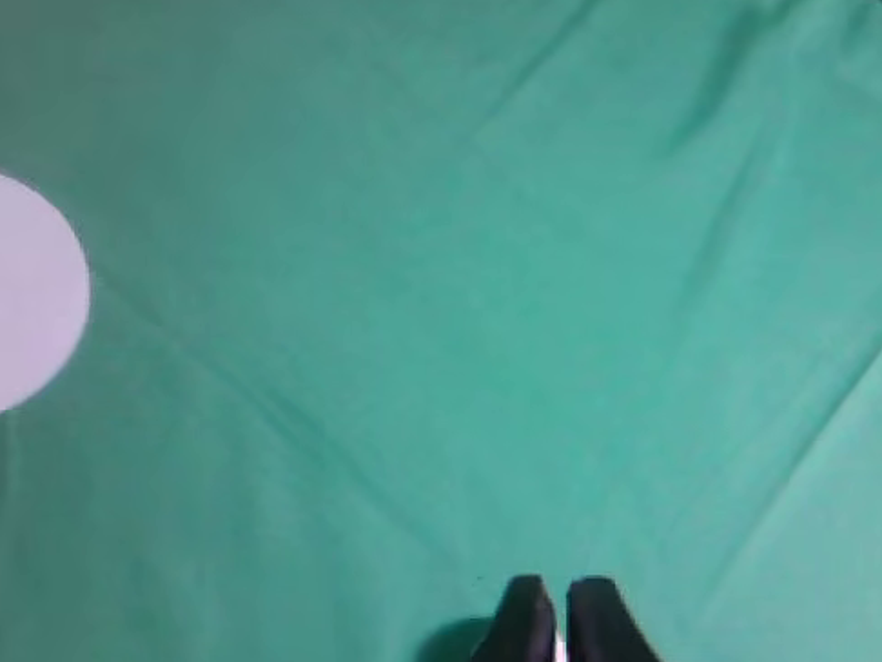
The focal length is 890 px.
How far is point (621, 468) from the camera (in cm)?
41.3
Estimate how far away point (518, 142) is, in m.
0.46
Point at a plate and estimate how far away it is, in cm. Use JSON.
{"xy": [17, 300], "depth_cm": 42.9}
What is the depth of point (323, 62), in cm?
47.6
